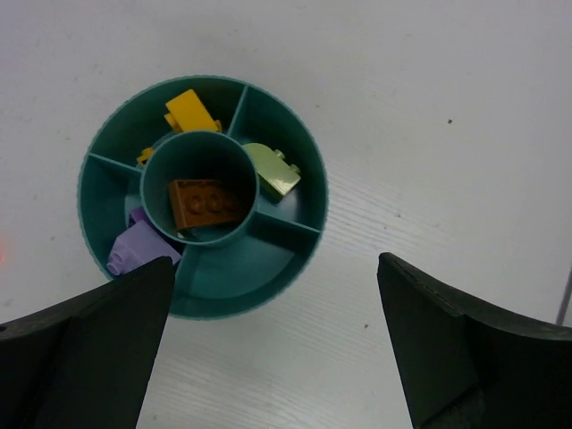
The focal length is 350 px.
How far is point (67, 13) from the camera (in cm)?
30.6
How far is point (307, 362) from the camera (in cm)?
30.0
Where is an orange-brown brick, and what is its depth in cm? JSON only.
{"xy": [201, 203], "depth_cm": 23.9}
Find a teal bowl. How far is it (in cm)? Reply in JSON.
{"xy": [233, 267], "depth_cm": 27.7}
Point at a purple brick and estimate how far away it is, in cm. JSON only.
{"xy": [139, 245], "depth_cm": 19.4}
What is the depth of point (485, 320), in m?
0.077
